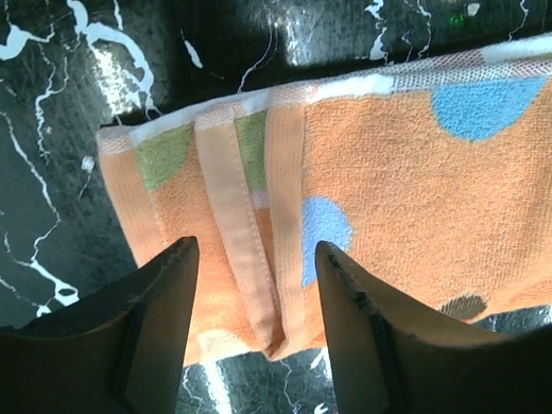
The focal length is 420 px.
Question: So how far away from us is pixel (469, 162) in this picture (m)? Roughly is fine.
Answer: Approximately 0.16 metres.

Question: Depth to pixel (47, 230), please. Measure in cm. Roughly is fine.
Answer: I'd say 17 centimetres.

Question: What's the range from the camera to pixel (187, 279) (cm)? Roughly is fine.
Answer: The camera is 13 centimetres from pixel (187, 279).

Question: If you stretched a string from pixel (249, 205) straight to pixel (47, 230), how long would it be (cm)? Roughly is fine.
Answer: Around 9 centimetres.

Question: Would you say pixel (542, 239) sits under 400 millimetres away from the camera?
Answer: yes

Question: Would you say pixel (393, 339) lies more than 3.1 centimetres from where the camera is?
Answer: yes

